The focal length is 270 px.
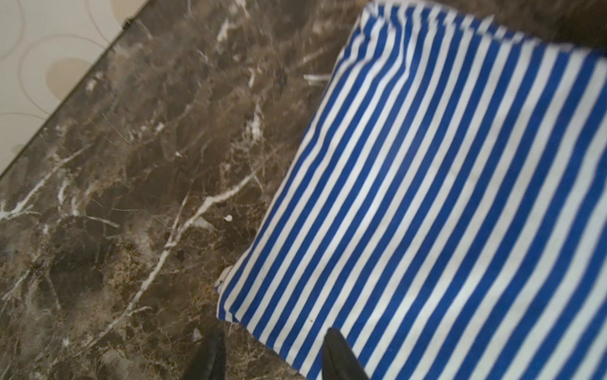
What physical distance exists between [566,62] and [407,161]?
9.2cm

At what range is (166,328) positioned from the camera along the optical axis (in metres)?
0.199

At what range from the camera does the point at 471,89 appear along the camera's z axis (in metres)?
0.170

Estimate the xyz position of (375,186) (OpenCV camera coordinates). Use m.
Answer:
(0.043, -0.002, 0.173)

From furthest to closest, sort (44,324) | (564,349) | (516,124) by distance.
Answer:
(44,324) → (516,124) → (564,349)

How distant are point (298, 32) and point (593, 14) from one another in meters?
0.170

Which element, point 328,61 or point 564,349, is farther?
point 328,61

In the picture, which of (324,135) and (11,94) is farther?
(11,94)

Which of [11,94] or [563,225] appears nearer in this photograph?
[563,225]

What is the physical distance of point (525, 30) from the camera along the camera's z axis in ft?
0.572

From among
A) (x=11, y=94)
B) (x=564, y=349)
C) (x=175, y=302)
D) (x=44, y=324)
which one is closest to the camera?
(x=564, y=349)

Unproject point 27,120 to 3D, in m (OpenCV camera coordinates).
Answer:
(-0.327, -0.077, 0.284)

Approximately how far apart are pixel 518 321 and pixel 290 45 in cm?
21.1

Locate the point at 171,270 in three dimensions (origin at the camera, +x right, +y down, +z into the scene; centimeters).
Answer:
(-10.6, 6.0, 20.5)

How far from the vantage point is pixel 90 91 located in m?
0.257

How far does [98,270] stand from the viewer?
222 millimetres

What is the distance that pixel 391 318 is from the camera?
15.7cm

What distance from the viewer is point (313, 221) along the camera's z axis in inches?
7.01

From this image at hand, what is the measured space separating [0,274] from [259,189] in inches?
11.99

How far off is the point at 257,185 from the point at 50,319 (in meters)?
0.234

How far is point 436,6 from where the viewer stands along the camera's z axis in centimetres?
18.7

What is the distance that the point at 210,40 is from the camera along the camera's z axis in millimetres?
229

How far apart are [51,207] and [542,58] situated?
15.89 inches
